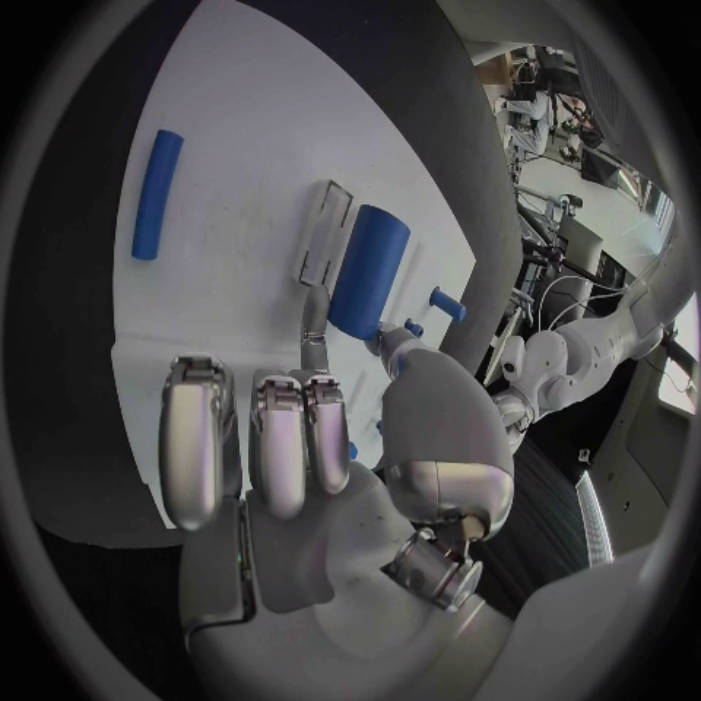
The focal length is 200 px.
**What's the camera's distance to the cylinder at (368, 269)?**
I'd estimate 10.6cm.

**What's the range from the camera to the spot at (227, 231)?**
About 9.3cm.

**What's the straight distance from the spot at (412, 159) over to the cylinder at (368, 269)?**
Roughly 11.0cm.

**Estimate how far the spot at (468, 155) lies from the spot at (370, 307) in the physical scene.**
My estimate is 22.9cm.

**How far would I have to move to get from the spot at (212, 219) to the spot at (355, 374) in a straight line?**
That's roughly 17.2cm.

